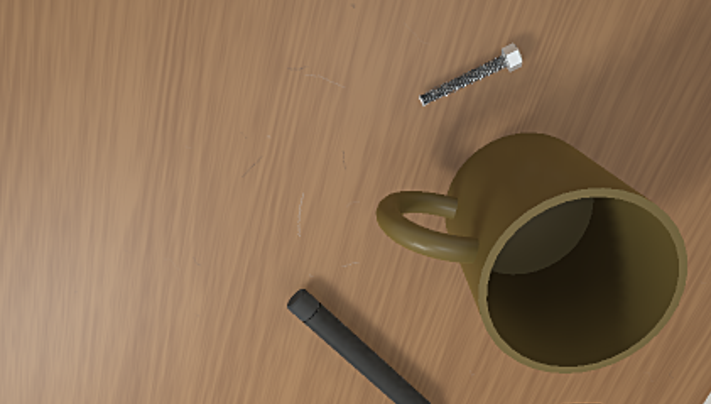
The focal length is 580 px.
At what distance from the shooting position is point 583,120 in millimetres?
270

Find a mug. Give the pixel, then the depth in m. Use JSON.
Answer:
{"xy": [559, 262], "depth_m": 0.286}

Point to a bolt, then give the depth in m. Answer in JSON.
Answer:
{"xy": [488, 68], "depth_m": 0.256}

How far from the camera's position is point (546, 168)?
0.720 feet

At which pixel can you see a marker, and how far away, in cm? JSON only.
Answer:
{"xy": [362, 357], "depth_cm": 29.6}

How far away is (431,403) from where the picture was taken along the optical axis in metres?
0.321

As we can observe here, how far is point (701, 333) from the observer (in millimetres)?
307
